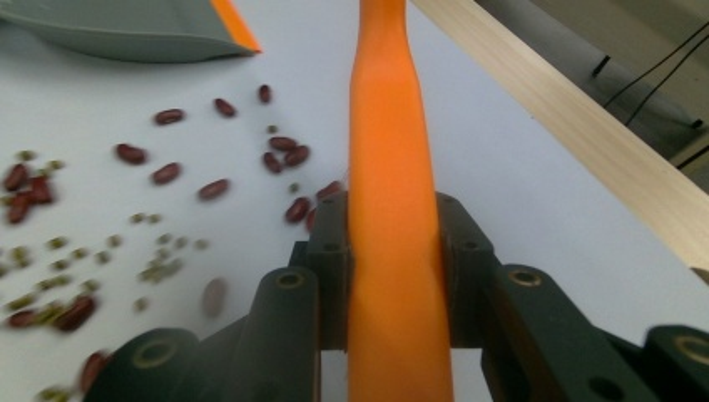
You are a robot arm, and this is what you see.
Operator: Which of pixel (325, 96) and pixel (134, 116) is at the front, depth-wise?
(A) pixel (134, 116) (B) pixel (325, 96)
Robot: A
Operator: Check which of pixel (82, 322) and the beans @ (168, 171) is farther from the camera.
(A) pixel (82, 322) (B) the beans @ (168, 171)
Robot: B
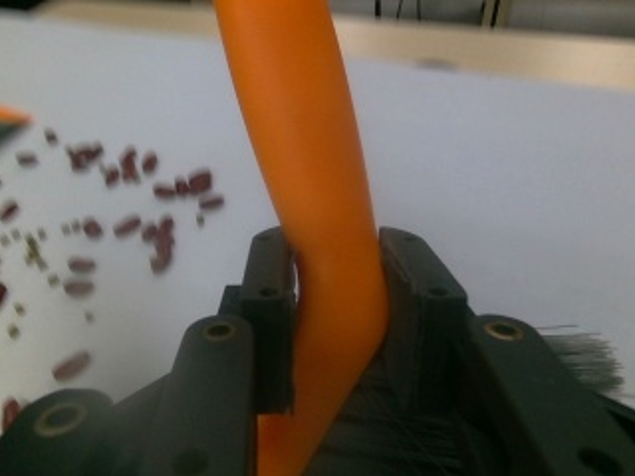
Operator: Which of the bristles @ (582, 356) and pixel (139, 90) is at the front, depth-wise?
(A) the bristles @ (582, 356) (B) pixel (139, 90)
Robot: A
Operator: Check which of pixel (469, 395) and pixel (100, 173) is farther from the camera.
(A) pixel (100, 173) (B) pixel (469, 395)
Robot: A
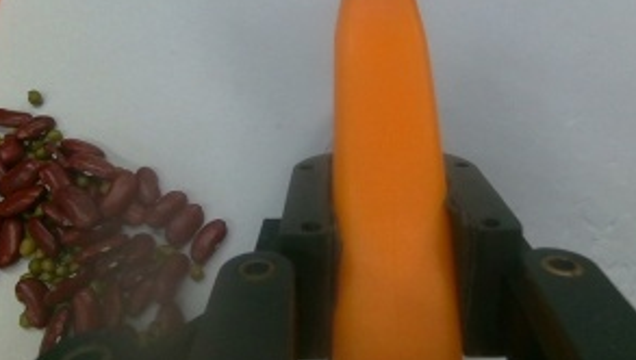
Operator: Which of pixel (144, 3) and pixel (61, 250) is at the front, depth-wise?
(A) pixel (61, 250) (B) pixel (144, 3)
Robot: A
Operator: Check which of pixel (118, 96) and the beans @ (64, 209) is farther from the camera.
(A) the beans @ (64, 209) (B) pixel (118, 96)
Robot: B
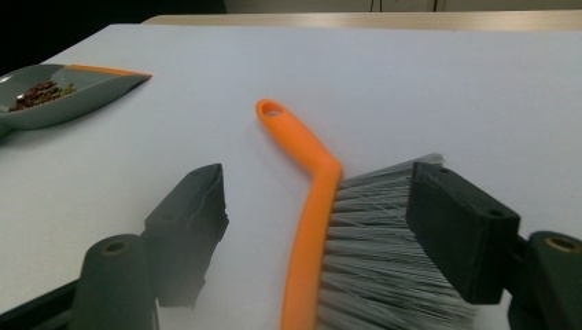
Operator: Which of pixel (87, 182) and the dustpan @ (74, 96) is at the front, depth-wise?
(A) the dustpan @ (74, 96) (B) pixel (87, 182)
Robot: B
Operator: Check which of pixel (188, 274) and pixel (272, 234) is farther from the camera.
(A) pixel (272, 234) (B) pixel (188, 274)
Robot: A
